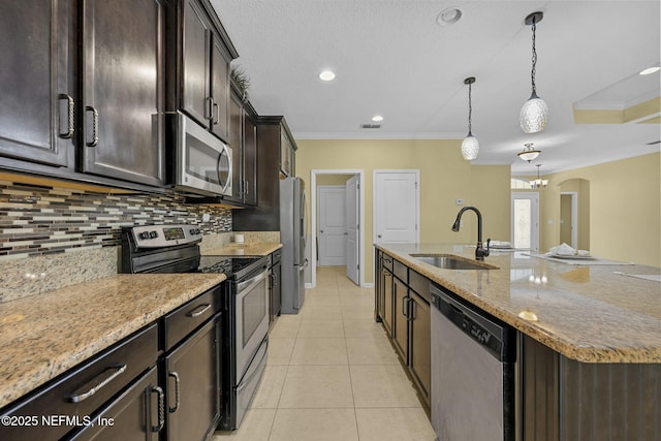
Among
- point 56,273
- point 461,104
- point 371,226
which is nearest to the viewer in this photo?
point 56,273

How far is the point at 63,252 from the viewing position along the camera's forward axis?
1.21 m

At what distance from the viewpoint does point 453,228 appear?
2074mm

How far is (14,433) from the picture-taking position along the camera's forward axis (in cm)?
51

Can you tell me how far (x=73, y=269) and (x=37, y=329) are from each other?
24.6 inches

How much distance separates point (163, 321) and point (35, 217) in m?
0.70

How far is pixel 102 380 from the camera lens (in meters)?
0.70

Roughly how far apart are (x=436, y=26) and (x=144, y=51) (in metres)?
1.98

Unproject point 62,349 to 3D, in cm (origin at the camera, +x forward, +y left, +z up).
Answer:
(61, 59, -28)

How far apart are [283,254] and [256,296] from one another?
155 centimetres

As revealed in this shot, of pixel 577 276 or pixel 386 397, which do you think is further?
pixel 386 397

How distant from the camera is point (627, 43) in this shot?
234 cm

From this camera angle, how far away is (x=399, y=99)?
136 inches

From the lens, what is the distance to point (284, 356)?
7.79ft

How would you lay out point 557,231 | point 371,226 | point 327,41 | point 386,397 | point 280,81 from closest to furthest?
point 386,397 → point 327,41 → point 280,81 → point 371,226 → point 557,231

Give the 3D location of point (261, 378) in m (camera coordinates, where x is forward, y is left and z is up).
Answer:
(2.05, 0.50, -1.16)

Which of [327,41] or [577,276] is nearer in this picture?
[577,276]

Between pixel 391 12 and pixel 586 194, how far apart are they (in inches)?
401

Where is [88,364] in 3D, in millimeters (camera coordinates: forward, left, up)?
(667, 578, -342)

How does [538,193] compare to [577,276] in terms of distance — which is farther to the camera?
[538,193]

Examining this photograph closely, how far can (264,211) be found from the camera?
347 centimetres

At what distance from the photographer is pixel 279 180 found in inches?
136

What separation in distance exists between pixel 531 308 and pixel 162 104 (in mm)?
1746
